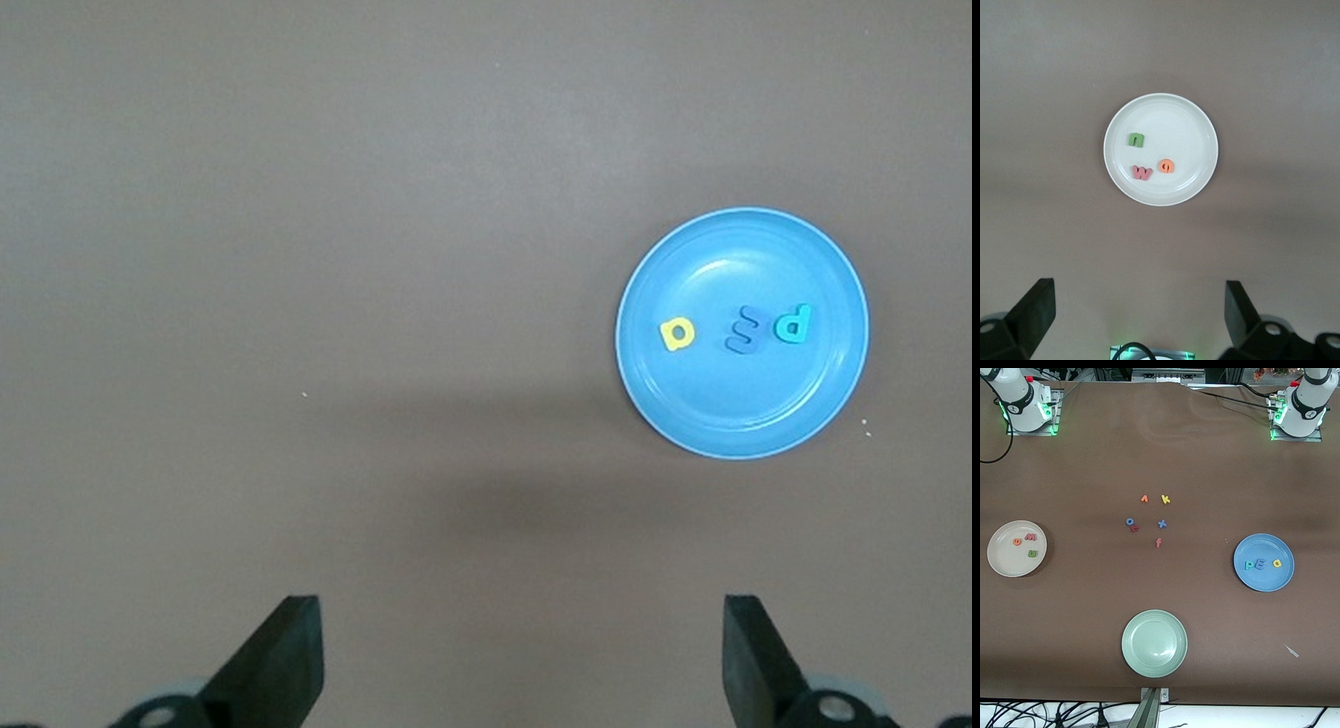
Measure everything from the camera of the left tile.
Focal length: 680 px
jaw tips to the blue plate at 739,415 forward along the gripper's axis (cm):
39
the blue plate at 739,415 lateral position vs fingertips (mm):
148 right
